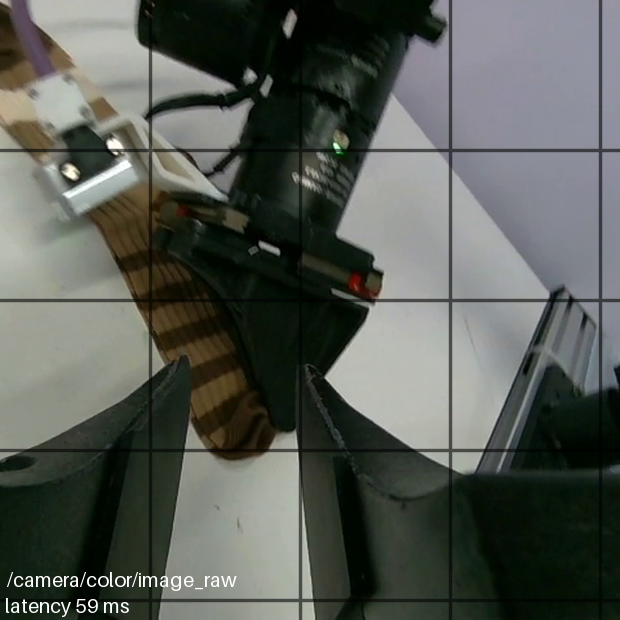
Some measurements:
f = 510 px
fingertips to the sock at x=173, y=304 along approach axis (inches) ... 4.0
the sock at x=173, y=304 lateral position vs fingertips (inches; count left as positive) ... 1.7
